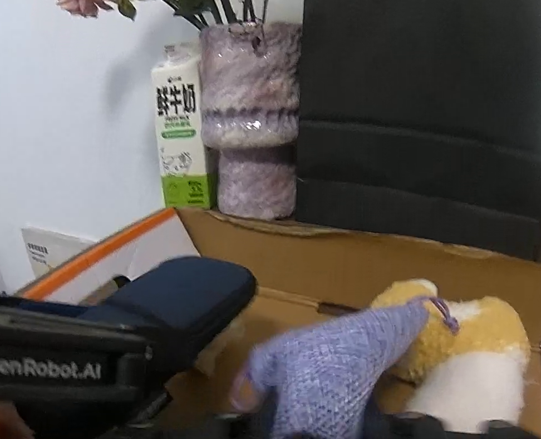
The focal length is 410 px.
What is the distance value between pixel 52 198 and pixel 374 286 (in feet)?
3.050

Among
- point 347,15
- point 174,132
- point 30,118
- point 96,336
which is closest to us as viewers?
point 96,336

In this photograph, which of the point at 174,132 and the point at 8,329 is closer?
the point at 8,329

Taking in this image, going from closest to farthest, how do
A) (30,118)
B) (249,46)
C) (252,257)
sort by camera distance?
(252,257)
(249,46)
(30,118)

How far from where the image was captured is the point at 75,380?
9.5 cm

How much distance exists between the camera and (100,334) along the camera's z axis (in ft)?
0.345

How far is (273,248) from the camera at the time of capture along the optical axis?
0.323 metres

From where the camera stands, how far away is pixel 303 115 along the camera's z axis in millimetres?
428

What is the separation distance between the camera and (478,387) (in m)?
0.162

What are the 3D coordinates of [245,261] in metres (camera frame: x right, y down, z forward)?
(-0.021, 0.034, 0.341)

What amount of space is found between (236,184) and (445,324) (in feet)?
1.119

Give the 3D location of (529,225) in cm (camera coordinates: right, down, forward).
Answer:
(23.7, -0.4, 33.0)

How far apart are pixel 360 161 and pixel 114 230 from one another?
62.1 centimetres

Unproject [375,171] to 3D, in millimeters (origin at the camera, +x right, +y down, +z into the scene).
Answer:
(103, -49, 405)

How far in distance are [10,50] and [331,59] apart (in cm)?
95.0

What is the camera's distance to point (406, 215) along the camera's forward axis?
39.7 centimetres

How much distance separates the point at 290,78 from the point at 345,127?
3.81 inches

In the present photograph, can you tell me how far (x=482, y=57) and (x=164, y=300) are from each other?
0.323 m

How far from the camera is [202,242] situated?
1.162ft

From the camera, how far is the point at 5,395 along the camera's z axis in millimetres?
78

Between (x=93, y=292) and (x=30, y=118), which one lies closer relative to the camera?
(x=93, y=292)

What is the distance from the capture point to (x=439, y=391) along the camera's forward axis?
16.8 cm

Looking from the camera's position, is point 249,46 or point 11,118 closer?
point 249,46
